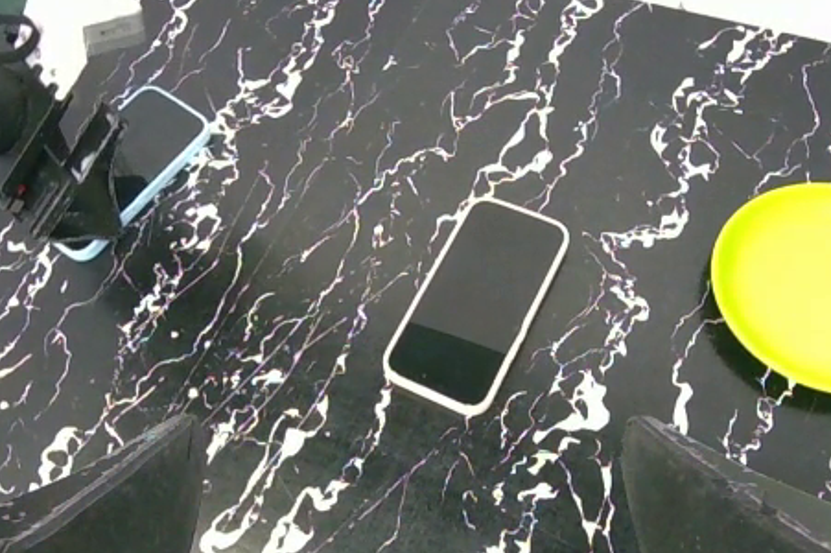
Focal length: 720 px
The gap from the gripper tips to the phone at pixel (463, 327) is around 32.7 centimetres.
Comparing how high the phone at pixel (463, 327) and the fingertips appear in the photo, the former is higher.
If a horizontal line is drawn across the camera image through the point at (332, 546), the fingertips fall above it.
